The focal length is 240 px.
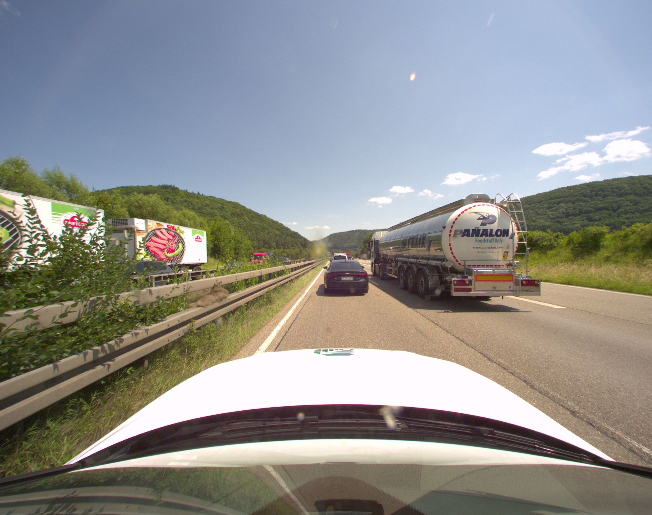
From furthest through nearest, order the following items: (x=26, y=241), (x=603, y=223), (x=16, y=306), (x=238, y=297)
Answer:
1. (x=603, y=223)
2. (x=26, y=241)
3. (x=238, y=297)
4. (x=16, y=306)

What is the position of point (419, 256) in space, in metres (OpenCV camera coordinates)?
(3.73, 0.03, 10.20)

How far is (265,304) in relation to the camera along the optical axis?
22.6 feet

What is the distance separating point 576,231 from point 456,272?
114ft

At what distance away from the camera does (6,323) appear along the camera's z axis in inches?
62.3

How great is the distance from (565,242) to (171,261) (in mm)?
42451

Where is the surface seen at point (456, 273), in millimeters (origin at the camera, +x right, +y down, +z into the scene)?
(4512, 636, 8749)

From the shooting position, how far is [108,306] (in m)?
2.44

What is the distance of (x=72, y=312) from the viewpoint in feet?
6.74

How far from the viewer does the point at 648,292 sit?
9.65 m

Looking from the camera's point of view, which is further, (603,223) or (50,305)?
(603,223)

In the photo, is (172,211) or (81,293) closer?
(81,293)

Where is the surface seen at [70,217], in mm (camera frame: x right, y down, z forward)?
(-10661, -1577, 9986)

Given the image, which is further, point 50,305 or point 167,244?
point 167,244

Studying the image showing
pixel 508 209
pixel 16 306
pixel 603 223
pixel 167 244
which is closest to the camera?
pixel 16 306

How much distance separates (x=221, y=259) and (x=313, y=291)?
50.2m

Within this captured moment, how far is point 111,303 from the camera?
2.52m

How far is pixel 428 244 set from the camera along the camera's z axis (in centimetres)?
864

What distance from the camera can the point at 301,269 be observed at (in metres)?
17.9

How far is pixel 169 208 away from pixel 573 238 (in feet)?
176

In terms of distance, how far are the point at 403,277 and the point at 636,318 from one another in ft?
22.5

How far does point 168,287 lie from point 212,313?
3.27ft

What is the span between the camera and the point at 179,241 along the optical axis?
665 inches
